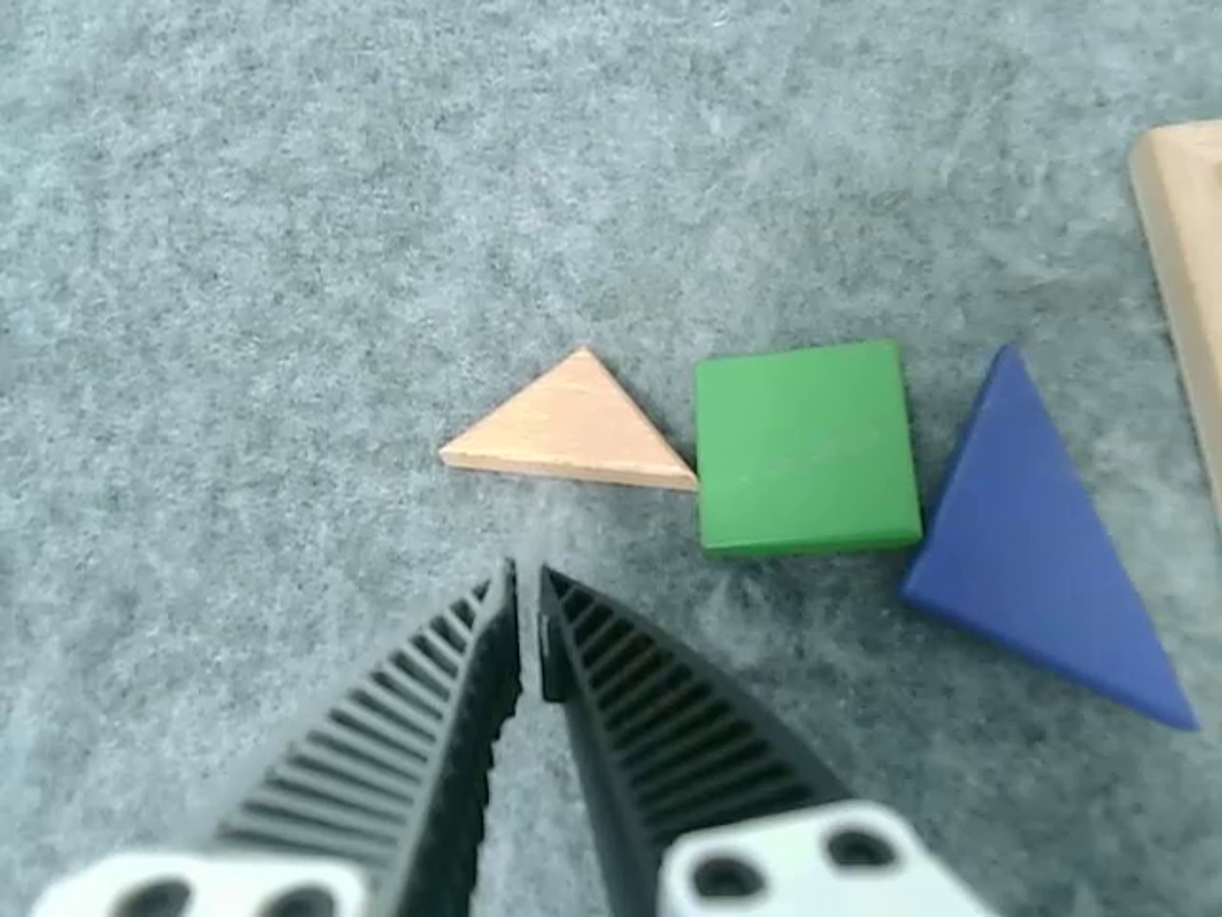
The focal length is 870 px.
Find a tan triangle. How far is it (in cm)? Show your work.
Pixel: (573, 432)
Edge pixels: (567, 478), (581, 349)
Size in the image = sqrt((581 - 567)**2 + (478 - 349)**2) = 130 px
Physical size ~ 2.7 cm
Distance from the camera = focal length * physical size / size in the image = 870 * 2.7 / 130 = 18.1 cm
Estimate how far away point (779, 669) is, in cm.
16.0
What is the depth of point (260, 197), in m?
0.197
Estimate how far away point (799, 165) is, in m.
0.181
